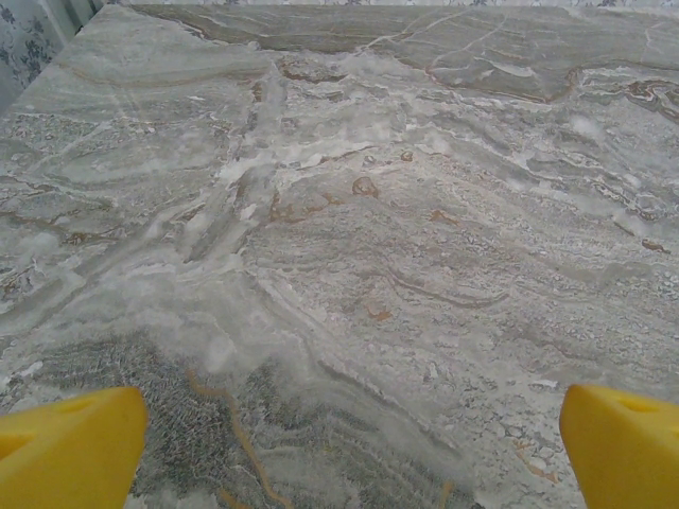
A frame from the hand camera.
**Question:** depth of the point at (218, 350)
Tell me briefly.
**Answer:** The point at (218, 350) sits 16.5 cm from the camera.

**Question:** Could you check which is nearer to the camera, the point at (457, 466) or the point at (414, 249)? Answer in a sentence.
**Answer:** Of the point at (457, 466) and the point at (414, 249), the lower depth value goes to the point at (457, 466).

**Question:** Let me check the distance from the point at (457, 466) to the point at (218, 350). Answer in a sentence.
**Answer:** In the real scene, the point at (457, 466) and the point at (218, 350) are separated by 9.8 cm, point to point.

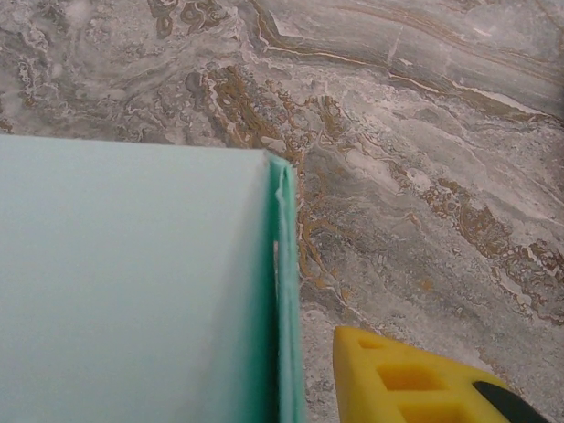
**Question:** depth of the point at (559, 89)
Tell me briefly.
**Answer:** The point at (559, 89) sits 25.5 cm from the camera.

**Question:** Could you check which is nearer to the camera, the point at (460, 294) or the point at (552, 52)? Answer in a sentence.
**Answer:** Of the point at (460, 294) and the point at (552, 52), the lower depth value goes to the point at (460, 294).

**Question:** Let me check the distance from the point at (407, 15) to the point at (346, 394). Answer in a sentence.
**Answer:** In the real scene, the point at (407, 15) and the point at (346, 394) are separated by 27.3 cm, point to point.

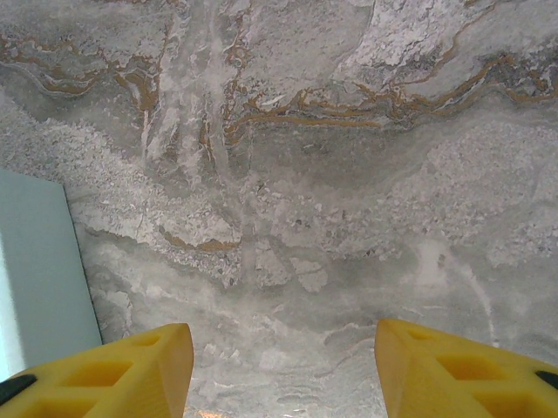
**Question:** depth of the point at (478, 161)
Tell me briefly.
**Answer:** The point at (478, 161) sits 12.7 cm from the camera.

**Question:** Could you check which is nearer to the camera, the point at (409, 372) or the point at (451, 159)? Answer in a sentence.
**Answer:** Of the point at (409, 372) and the point at (451, 159), the lower depth value goes to the point at (409, 372).

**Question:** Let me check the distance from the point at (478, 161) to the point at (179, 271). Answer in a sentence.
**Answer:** In the real scene, the point at (478, 161) and the point at (179, 271) are separated by 13.1 cm, point to point.

